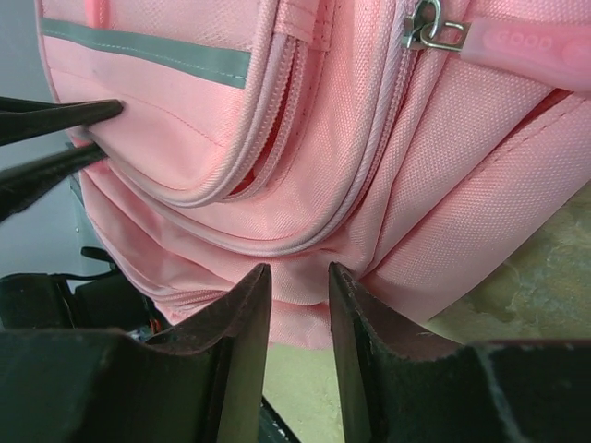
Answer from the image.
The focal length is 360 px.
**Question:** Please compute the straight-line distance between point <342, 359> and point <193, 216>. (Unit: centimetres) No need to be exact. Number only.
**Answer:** 10

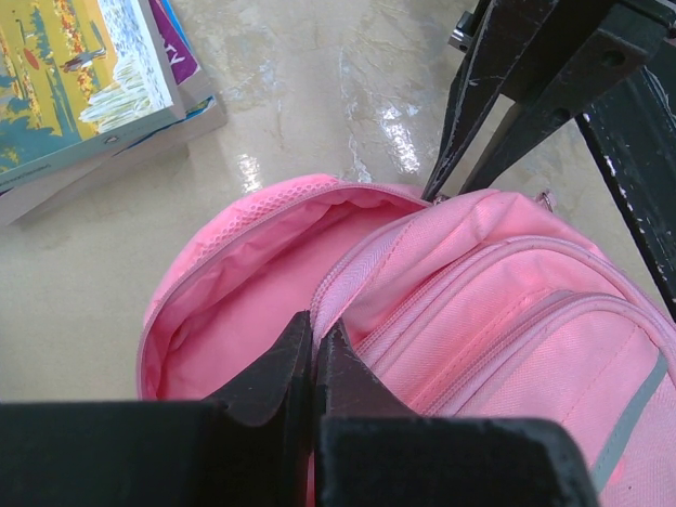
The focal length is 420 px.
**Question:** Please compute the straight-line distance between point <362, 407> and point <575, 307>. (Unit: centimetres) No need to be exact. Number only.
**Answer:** 13

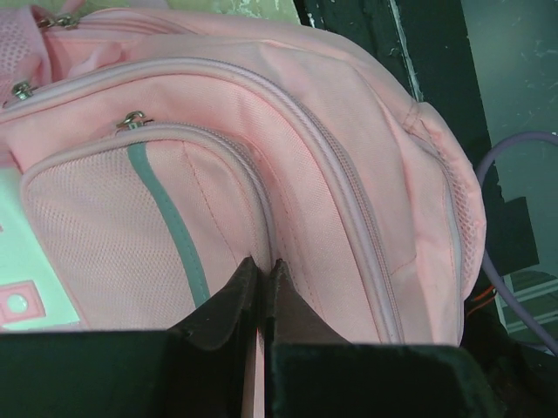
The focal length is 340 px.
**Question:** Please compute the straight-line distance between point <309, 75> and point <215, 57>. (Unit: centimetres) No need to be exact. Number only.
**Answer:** 4

